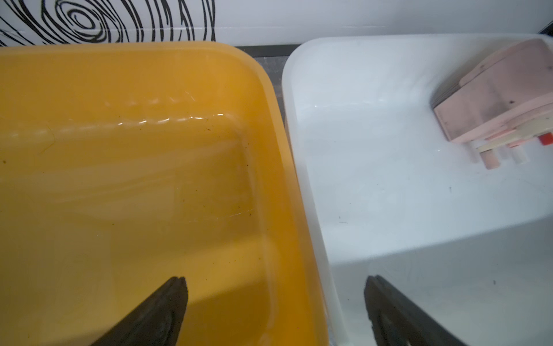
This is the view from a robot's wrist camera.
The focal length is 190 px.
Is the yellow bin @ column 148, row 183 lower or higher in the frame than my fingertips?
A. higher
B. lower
A
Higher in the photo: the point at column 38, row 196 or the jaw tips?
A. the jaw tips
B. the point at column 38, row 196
B
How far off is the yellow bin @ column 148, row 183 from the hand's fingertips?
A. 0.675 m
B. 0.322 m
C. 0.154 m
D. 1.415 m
C
